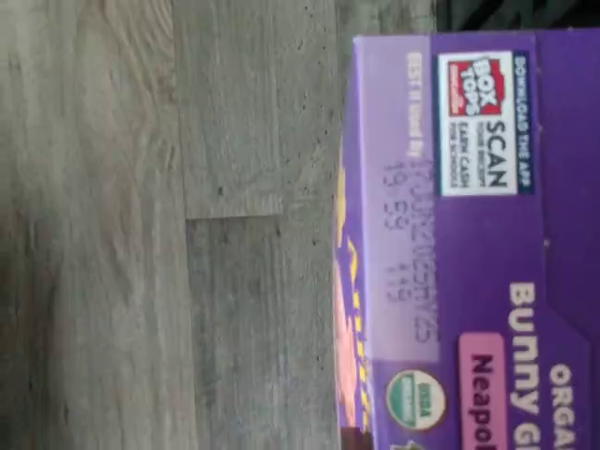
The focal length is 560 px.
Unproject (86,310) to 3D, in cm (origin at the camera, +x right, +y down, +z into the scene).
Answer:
(-19.0, 6.5, 48.8)

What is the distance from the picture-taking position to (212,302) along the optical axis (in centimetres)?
49.2

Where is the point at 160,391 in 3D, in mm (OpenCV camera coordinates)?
(-127, 135, 490)

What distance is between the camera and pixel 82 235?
0.49 metres

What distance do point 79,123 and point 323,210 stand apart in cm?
22.3

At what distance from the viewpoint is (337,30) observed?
0.50m

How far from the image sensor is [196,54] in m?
0.49

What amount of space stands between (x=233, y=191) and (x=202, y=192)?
0.03 m

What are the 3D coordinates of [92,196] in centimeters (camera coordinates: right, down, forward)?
(-18.6, -3.3, 48.9)

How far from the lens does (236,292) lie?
493 mm

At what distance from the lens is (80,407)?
1.599 ft

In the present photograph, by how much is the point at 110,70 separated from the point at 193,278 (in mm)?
193

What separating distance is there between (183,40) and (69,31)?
0.10 m

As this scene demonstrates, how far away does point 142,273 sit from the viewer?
49.0 cm

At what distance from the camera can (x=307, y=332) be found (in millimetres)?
495

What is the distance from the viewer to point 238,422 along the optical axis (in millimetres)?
493

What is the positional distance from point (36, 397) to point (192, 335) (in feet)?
0.47

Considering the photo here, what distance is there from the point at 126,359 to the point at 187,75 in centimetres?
25.1
